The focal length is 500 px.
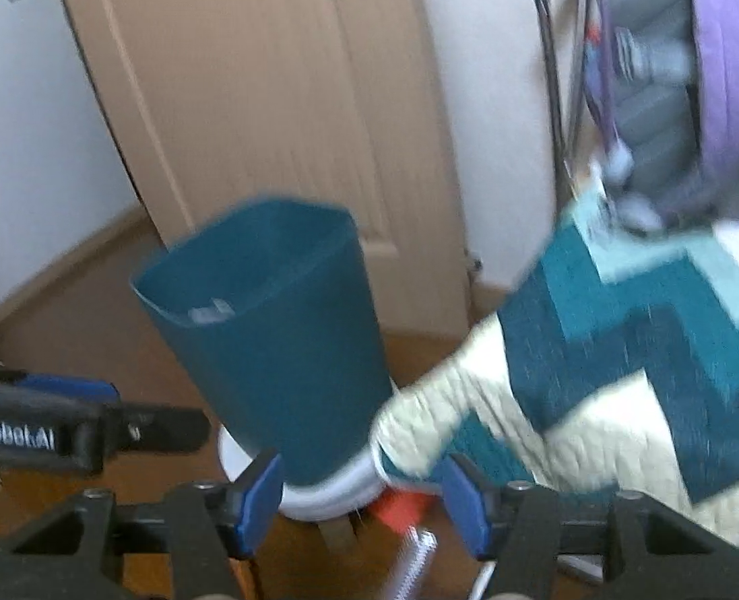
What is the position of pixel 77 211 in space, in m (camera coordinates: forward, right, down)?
(2.020, -1.341, -0.435)

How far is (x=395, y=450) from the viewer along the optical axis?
48.2 cm

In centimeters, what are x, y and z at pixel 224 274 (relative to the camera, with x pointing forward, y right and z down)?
(64.7, -19.1, -3.6)

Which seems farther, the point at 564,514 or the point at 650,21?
the point at 650,21

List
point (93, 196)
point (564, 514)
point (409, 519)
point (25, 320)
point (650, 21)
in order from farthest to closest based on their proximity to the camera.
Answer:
1. point (93, 196)
2. point (25, 320)
3. point (409, 519)
4. point (650, 21)
5. point (564, 514)

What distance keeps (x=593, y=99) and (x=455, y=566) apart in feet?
2.172

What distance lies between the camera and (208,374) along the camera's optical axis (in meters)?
0.485

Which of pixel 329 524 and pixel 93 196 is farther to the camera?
pixel 93 196

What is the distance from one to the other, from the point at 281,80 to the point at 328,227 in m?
0.408

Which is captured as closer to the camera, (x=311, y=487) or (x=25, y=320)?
(x=311, y=487)

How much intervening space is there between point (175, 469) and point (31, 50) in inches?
77.23

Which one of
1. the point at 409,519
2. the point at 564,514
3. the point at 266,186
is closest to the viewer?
the point at 564,514

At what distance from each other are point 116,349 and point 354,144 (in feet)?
3.122

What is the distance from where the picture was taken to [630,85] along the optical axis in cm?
46.3

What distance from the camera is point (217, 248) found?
63.2cm

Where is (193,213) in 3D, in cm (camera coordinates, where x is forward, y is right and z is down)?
(112.4, -41.1, -20.8)

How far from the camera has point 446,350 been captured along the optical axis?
101.5 centimetres

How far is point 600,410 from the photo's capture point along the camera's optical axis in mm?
344

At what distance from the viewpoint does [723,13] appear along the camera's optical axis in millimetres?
312

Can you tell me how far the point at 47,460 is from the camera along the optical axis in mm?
126

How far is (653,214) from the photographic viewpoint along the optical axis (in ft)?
1.625

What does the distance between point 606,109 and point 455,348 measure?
23.82 inches

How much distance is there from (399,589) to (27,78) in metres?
2.326
